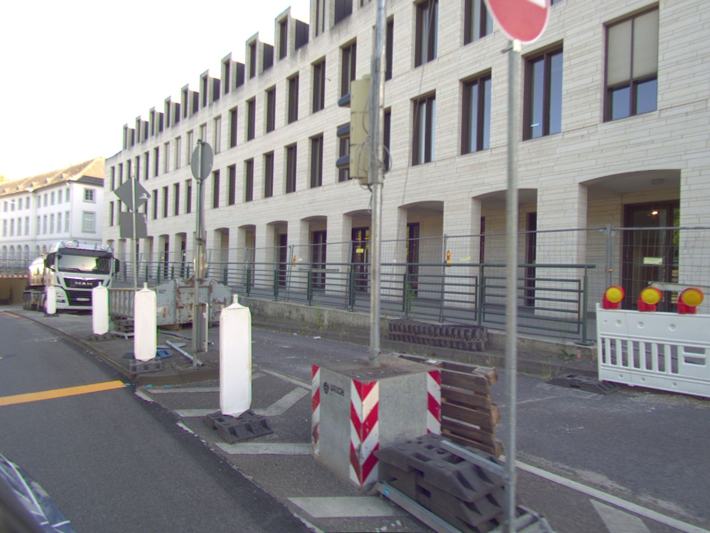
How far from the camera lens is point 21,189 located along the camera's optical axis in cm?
7633

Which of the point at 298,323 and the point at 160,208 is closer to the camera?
the point at 298,323

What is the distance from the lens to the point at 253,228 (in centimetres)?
2924

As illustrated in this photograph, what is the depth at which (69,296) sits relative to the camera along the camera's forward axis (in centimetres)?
2152

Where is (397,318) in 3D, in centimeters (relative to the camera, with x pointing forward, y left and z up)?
(1131, -110, -130)

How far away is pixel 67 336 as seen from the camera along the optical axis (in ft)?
38.7

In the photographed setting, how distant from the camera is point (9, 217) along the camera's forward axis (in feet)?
243

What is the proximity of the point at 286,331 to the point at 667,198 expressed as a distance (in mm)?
11632

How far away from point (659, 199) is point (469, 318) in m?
6.87

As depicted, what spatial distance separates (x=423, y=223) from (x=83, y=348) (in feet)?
46.5

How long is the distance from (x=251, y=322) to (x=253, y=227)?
14446mm

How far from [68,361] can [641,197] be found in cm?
1521

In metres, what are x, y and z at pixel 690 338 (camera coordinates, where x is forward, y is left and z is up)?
(4.84, -3.81, -0.79)

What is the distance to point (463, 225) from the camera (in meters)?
14.8

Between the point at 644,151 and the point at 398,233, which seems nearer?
the point at 644,151

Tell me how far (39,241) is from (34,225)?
291 cm

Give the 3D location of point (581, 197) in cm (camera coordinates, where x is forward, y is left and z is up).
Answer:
(1184, -620, 184)

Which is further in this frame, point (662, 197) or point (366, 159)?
point (662, 197)

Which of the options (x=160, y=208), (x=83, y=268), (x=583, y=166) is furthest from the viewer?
(x=160, y=208)

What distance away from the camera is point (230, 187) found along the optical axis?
30.2 m

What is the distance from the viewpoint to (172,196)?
122 feet

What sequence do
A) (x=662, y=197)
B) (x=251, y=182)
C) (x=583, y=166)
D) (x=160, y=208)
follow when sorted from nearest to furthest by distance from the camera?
(x=583, y=166)
(x=662, y=197)
(x=251, y=182)
(x=160, y=208)

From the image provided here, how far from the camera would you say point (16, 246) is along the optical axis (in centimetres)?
7176
